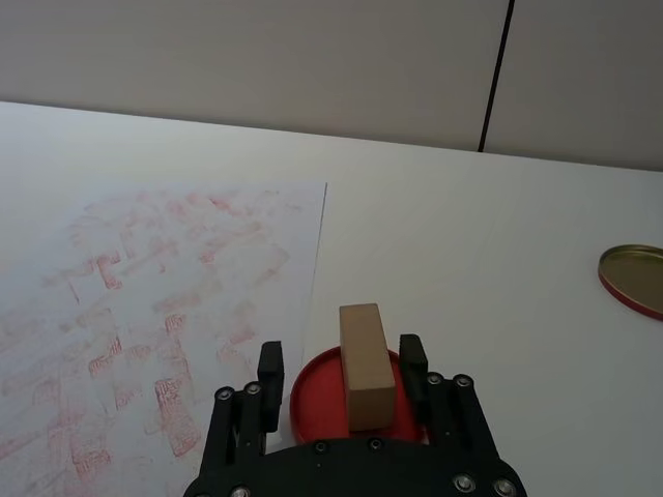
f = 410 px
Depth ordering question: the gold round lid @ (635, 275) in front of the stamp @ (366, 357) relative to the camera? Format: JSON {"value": false}
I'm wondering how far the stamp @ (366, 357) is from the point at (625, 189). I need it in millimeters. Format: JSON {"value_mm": 311}
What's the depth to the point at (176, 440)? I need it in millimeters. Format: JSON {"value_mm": 178}
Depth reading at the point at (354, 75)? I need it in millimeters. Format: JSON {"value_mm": 412}
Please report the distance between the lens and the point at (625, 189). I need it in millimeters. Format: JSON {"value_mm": 339}
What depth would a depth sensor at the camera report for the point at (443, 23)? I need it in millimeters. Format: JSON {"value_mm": 367}
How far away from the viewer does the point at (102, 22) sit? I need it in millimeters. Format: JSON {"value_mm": 439}
